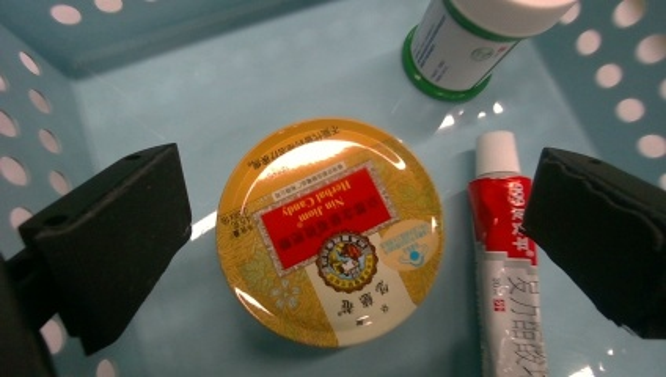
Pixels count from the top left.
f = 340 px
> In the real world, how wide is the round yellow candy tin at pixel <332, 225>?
6.9 centimetres.
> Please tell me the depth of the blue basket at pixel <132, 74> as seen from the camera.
13.8 centimetres.
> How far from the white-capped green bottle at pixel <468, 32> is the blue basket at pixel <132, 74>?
12.9 centimetres.
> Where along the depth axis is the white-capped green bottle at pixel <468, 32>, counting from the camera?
10.7 centimetres.
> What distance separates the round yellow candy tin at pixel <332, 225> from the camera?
10.5 centimetres.
